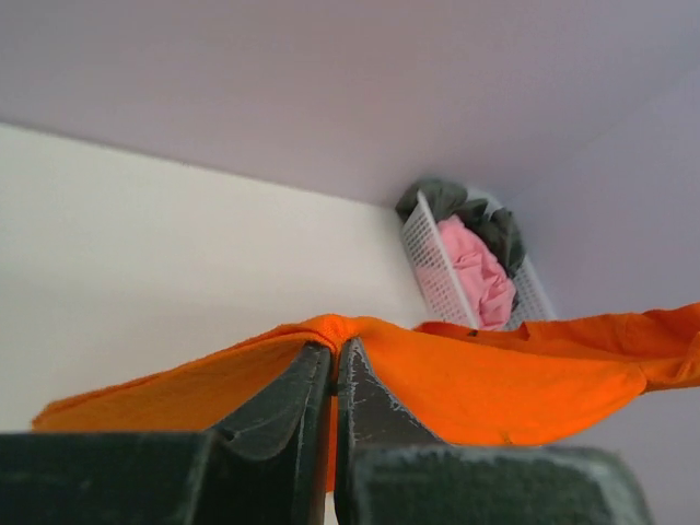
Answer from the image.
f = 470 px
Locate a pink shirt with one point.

x=478, y=273

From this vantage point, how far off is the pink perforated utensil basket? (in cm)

No pink perforated utensil basket in this image.

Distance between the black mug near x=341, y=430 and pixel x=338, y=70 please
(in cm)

No black mug in this image.

